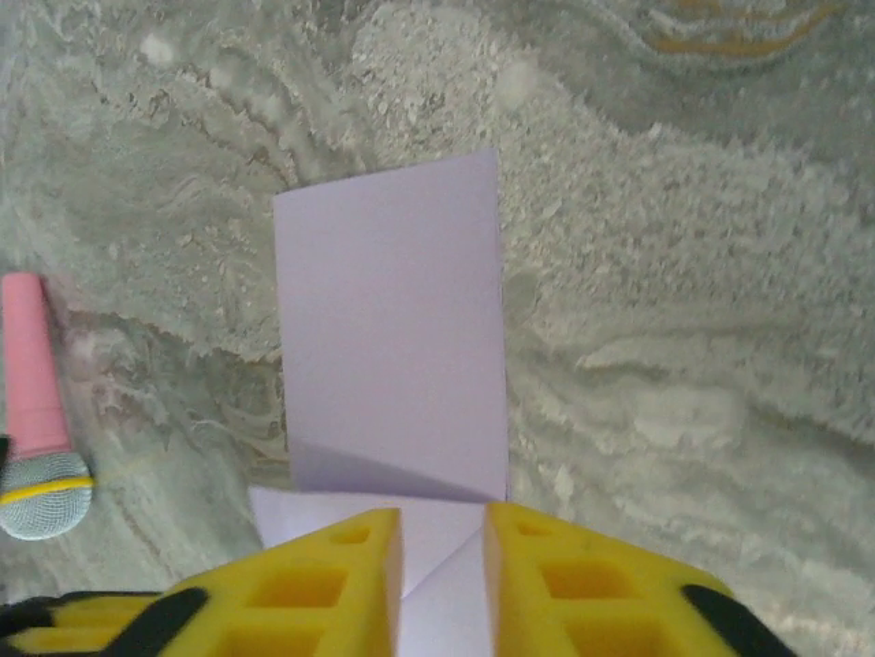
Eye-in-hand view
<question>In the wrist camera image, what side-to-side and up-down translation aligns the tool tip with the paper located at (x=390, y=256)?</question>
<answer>Slide 1.6 cm left and 2.0 cm up.</answer>
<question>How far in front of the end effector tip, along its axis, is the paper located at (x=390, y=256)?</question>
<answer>Looks like 9.6 cm.</answer>
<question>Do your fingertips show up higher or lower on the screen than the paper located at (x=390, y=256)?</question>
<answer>In the image, the fingertips appear lower than the paper located at (x=390, y=256).</answer>
